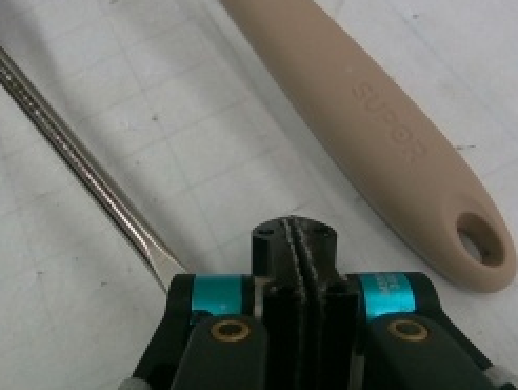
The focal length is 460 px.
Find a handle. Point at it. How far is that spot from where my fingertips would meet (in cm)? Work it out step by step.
Where the fingertips would meet: at (278, 265), depth ≈ 11.2 cm
Handle: at (401, 163), depth ≈ 10.2 cm
Ahead = object depth − fingertip depth = 10.2 − 11.2 = -1.0 cm
Right of the fingertips ≈ 2.7 cm
Down from the fingertips ≈ -2.3 cm
Distance = √(ahead² + right² + down²) = √((-1.0)² + 2.7² + (-2.3)²) = 3.7 cm
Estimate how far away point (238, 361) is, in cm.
6.3
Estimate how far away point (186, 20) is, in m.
0.151
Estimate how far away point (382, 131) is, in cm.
10.4
